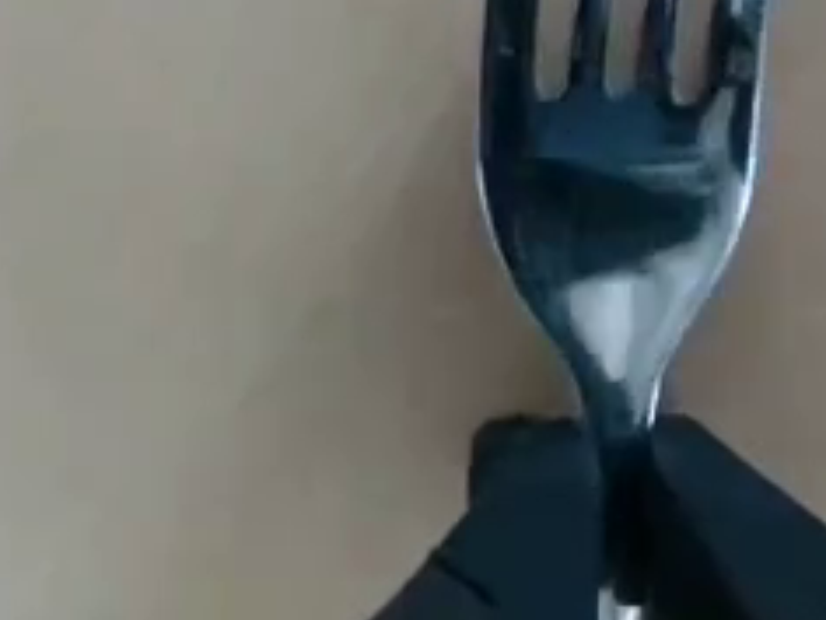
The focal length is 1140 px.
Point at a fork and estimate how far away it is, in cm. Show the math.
Position in the image: (617, 169)
Endpoints: (491, 233), (724, 258)
Size in the image = √((724 - 491)² + (258 - 233)²) = 234 px
True size ≈ 2.0 cm
Depth = focal length · true size / size in the image = 1140 · 2.0 / 234 = 9.7 cm
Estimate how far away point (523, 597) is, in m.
0.068
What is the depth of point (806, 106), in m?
0.104
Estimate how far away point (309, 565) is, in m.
0.113
